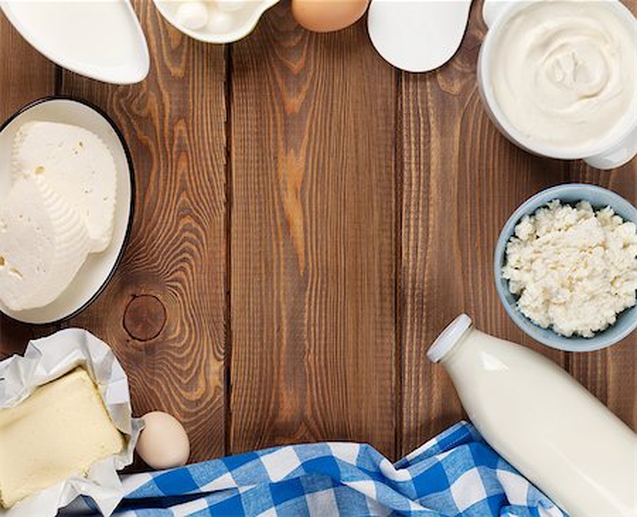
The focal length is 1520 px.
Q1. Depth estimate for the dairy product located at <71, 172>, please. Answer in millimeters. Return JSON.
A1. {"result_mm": 1263}

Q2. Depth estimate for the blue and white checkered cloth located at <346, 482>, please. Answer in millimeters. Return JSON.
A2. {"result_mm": 1291}

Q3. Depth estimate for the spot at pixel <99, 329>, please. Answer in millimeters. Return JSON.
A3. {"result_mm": 1317}

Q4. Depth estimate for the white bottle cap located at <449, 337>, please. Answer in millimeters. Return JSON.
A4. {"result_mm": 1262}

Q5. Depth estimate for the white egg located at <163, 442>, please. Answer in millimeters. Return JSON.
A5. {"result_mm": 1284}

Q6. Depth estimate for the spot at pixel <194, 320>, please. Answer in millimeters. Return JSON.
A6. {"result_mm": 1324}

